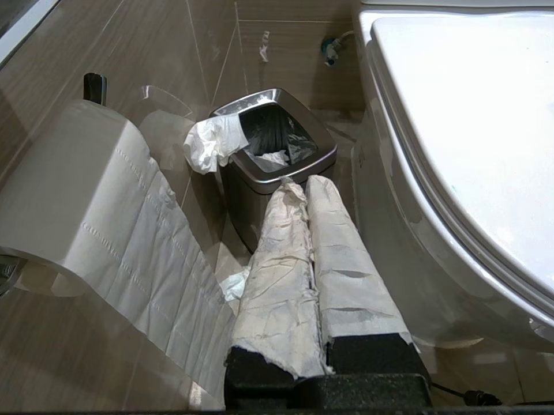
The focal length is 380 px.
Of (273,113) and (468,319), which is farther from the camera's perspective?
(273,113)

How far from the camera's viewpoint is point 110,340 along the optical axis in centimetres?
39.6

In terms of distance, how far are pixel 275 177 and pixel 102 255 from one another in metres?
0.425

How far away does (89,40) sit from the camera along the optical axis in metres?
0.332

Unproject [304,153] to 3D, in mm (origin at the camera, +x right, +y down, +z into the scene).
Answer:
(53, -106, 734)

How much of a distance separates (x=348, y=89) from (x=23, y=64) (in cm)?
97.5

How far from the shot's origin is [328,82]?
1.111 meters

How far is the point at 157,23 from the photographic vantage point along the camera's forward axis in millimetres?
477

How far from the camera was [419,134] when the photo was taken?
0.444m

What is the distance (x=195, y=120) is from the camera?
66.7 cm

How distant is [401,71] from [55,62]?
0.416 metres

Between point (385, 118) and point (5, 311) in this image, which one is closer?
point (5, 311)

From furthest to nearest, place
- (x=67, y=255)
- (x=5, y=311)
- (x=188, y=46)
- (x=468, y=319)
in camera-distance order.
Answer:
(x=188, y=46) → (x=468, y=319) → (x=5, y=311) → (x=67, y=255)

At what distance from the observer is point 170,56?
53.0cm

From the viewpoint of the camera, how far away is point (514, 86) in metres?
0.486

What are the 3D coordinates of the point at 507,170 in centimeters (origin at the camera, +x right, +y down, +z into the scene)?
(24.6, -4.0, 40.5)

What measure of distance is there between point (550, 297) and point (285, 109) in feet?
1.762
